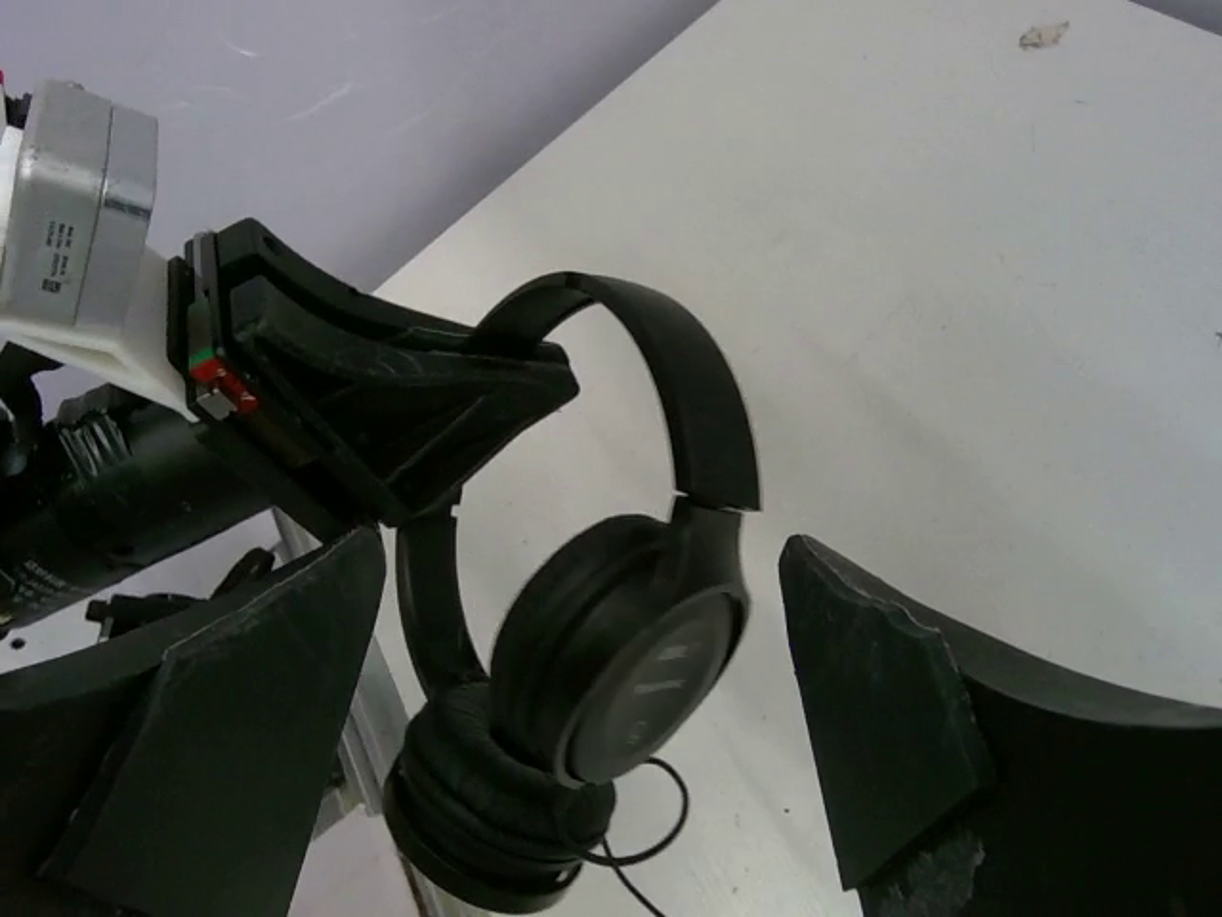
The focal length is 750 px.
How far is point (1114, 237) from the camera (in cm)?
45.2
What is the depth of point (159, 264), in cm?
21.7
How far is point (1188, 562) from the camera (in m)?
0.37
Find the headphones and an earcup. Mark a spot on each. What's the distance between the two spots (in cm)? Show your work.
Headphones: at (617, 639), depth: about 16.6 cm
Earcup: at (621, 545), depth: about 17.7 cm
Gap across the image: about 2.0 cm
Depth gap = 17.7 - 16.6 = 1.1 cm
Total distance = sqrt(gap across the image^2 + depth gap^2) = sqrt(2.0^2 + 1.1^2) = 2.3 cm
